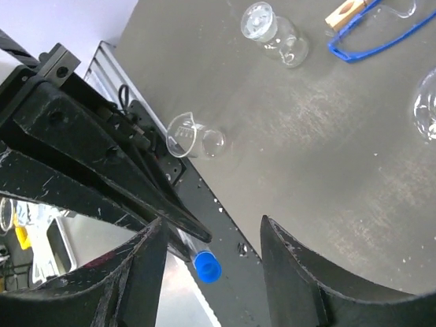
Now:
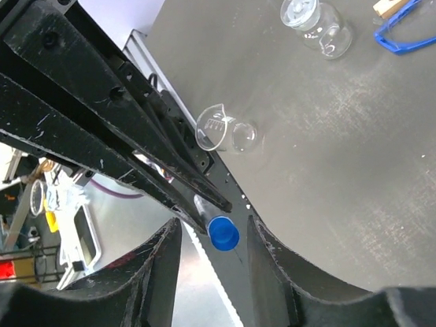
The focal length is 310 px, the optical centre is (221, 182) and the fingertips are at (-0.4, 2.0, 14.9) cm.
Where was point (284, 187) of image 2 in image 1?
[253, 189]
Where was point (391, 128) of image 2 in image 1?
[347, 129]
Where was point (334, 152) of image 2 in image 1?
[298, 154]
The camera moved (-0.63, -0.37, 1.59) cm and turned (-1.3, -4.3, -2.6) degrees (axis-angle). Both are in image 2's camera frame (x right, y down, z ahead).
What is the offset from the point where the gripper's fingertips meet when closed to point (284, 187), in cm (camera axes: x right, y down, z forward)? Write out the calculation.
In image 1: (253, 189)
Lens distortion: small
Without the rotation = (253, 189) rotated by (1.3, 4.3, 2.6) degrees = (277, 184)
Parallax in x = 277 - 284 = -7 px, too small to triangulate
Estimated depth ≈ 40.2 cm
Right of the camera = (x - centre x) * depth / focal length = (284 - 221) * 40.2 / 310 = 8.2 cm
Down from the camera = (y - centre y) * depth / focal length = (187 - 182) * 40.2 / 310 = 0.6 cm
Offset = (right, down, depth) - fingertips = (8.2, 0.6, 40.2) - (-0.4, 2.0, 14.9) = (8.6, -1.4, 25.3) cm
Would closing now pinch that exact spot? no
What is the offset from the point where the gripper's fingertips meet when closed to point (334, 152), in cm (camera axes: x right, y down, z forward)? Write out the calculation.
In image 1: (298, 154)
Lens distortion: small
Without the rotation = (298, 154) rotated by (1.3, 4.3, 2.6) degrees = (325, 150)
Parallax in x = 325 - 334 = -9 px, too small to triangulate
Estimated depth ≈ 35.8 cm
Right of the camera = (x - centre x) * depth / focal length = (334 - 221) * 35.8 / 310 = 13.0 cm
Down from the camera = (y - centre y) * depth / focal length = (152 - 182) * 35.8 / 310 = -3.5 cm
Offset = (right, down, depth) - fingertips = (13.0, -3.5, 35.8) - (-0.4, 2.0, 14.9) = (13.4, -5.5, 20.9) cm
Would closing now pinch that exact spot? no
